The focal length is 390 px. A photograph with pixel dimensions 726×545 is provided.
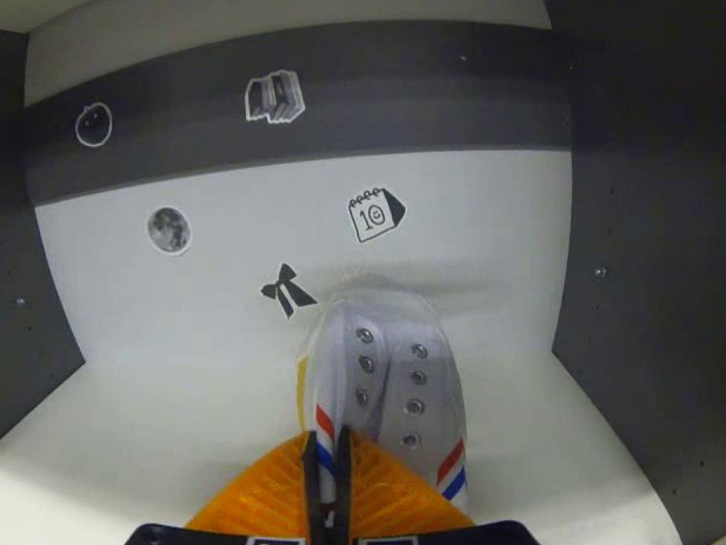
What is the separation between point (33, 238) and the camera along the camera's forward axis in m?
0.253

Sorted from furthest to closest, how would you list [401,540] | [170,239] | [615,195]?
1. [170,239]
2. [615,195]
3. [401,540]

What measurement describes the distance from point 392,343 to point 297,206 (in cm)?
14.9

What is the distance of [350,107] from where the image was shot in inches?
9.48

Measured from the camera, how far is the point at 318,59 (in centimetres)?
22.5

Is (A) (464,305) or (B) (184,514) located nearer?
(B) (184,514)

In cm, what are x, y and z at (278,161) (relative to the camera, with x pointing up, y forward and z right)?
(9.0, 25.4, -6.0)

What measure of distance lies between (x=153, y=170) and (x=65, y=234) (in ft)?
0.391

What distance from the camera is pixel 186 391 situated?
301 mm

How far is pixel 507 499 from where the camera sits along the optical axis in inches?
6.97

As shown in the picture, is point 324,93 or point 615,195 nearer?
point 615,195

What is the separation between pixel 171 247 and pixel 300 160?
0.430 ft

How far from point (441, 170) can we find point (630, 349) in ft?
0.633

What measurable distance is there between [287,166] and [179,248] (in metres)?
0.115

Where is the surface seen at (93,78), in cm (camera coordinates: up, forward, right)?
(18.4, 20.9, -21.6)

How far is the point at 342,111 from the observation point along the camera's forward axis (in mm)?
242

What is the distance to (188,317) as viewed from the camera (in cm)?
29.8

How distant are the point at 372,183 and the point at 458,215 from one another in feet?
0.229

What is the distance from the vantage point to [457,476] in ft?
0.450

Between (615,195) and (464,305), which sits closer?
(615,195)

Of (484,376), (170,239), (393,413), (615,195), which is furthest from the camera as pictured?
(484,376)

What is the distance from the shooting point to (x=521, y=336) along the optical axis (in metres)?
0.311

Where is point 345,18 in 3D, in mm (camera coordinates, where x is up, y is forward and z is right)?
(207, 212, -7)
